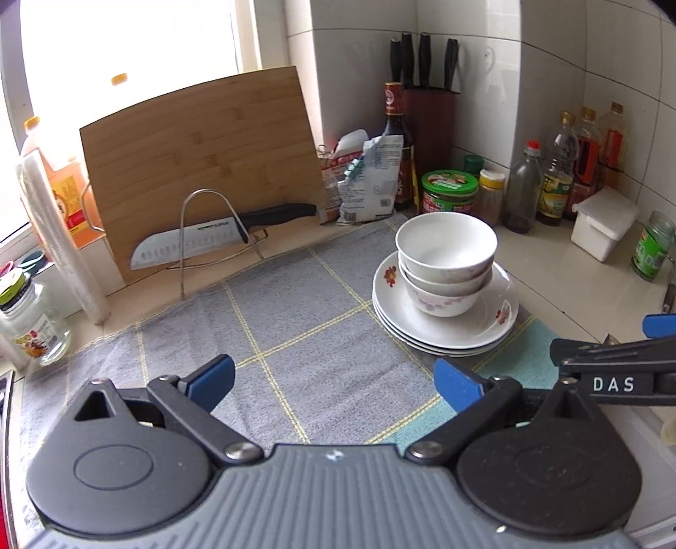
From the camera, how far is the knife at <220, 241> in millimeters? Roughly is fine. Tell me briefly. Around 456 millimeters.
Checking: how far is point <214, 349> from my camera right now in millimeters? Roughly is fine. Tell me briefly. Depth: 376 millimeters.
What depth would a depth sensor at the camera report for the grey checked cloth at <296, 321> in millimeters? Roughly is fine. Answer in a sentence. Its depth is about 406 millimeters.
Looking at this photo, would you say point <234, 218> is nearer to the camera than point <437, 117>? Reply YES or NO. YES
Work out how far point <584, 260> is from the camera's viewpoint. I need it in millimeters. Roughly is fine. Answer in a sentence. Its depth is about 455 millimeters.
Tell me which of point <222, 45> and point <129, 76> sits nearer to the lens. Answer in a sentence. Point <129, 76> is closest.
